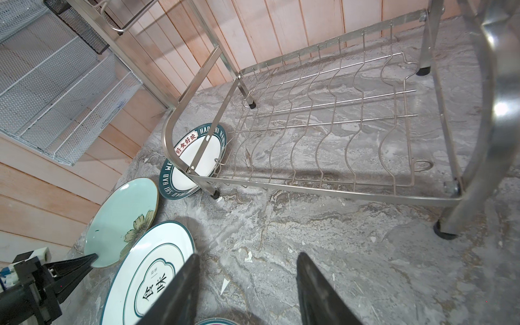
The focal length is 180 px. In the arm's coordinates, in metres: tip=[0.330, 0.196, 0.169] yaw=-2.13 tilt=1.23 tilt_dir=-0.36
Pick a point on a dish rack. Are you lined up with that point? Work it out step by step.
Dish rack: at (324, 118)
Going straight down, the gripper lands at: (320, 299)
Gap right in the image ≈ 0.069 m
Gap up in the image ≈ 0.247 m
Image right, in the arm's axes = (cos(yaw), sin(yaw)) = (cos(-2.13), sin(-2.13)) = (-0.531, -0.848)
Image up, in the arm's axes = (-sin(yaw), cos(yaw)) = (0.848, -0.531)
Move = gap right × image right + gap up × image up = 0.069 × (-0.531, -0.848) + 0.247 × (0.848, -0.531) = (0.173, -0.190) m
New position = tip + move = (0.330, 0.196) + (0.173, -0.190) = (0.503, 0.006) m
Length of the move = √(0.173² + (-0.190)²) = 0.257 m
Lined up (within 0.02 m)? 0.257 ≥ 0.02, so no
